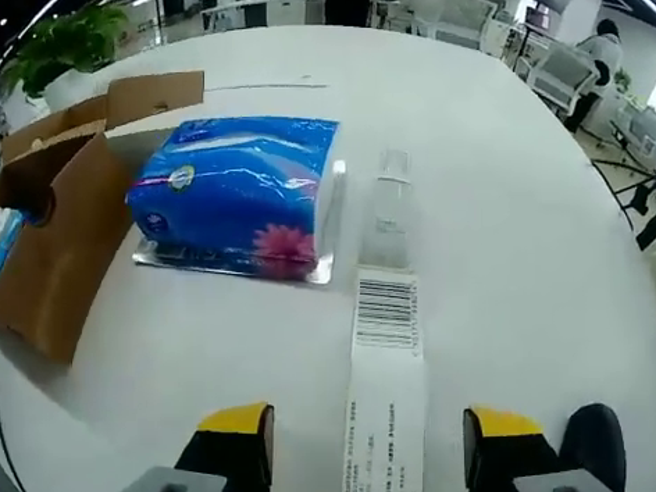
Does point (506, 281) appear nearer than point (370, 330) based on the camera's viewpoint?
No

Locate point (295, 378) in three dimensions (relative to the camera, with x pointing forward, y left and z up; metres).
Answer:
(0.147, 0.019, -0.071)

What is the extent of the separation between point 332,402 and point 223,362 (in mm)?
67

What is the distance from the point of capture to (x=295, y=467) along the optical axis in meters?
0.118

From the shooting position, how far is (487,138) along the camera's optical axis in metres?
0.314

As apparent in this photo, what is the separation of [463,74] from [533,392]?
0.593m

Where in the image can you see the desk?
(519, 245)

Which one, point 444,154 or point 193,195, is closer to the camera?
point 193,195

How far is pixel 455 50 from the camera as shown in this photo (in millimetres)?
646

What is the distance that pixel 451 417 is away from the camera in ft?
0.429

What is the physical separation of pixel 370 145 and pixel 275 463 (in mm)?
276

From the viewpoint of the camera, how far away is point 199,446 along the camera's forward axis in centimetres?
6.8

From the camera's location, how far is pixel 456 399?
0.449ft

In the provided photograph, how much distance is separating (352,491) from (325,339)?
97mm

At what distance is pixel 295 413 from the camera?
0.444 ft

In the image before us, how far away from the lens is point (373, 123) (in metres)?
0.311

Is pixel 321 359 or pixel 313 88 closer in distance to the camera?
pixel 321 359

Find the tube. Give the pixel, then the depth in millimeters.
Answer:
[382, 439], 76 millimeters

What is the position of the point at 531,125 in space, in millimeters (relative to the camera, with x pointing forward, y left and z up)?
(368, -323, 211)
